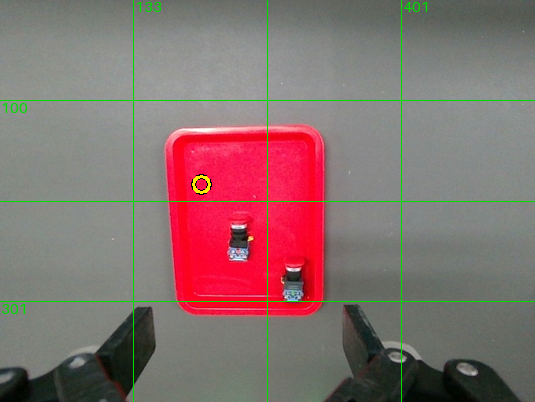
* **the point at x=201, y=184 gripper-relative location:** Left by 4.5 inches, then up by 2.4 inches, then forward by 16.5 inches.
